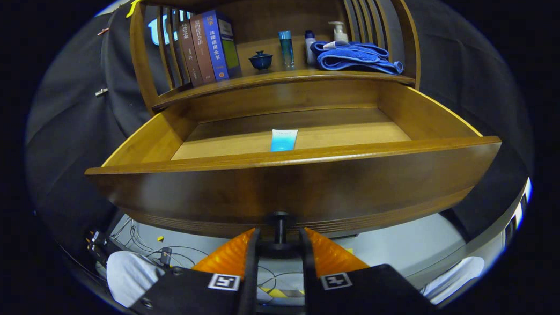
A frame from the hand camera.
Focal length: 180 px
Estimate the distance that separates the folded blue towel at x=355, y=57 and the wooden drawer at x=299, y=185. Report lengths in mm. The direct distance between the folded blue towel at x=355, y=57 and the wooden drawer at x=299, y=185 works out to 312 millimetres.
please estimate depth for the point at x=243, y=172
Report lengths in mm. The point at x=243, y=172 lies at roughly 107 millimetres from the camera.
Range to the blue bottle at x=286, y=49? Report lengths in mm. Seen from the camera, the blue bottle at x=286, y=49 lies at a depth of 432 millimetres.
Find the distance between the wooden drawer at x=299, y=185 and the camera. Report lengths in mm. The wooden drawer at x=299, y=185 sits 113 millimetres from the camera.
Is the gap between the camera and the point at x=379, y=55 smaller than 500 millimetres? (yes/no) yes
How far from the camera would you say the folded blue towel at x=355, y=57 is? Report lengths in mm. The depth of the folded blue towel at x=355, y=57 is 262 millimetres.
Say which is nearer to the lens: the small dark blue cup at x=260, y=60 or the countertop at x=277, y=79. Looking at the small dark blue cup at x=260, y=60 and the countertop at x=277, y=79, the camera sits closer to the countertop.
